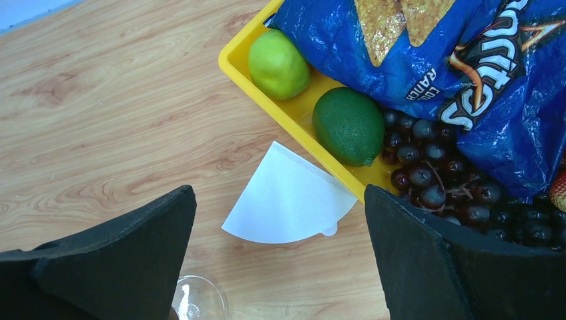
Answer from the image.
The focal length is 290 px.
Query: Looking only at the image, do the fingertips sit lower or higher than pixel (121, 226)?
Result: The fingertips are higher in the image.
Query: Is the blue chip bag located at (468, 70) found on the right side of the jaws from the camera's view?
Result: Yes.
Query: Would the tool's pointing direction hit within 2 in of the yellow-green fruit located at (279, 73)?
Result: Yes.
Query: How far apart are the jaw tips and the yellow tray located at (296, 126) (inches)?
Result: 5.2 in in a straight line.
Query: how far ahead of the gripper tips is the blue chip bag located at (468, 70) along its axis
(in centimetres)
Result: The blue chip bag located at (468, 70): 9.9 cm.
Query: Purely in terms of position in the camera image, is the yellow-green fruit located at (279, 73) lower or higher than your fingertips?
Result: In the camera image, the yellow-green fruit located at (279, 73) appears higher than the fingertips.
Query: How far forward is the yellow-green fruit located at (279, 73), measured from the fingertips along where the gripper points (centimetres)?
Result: About 16.8 cm.
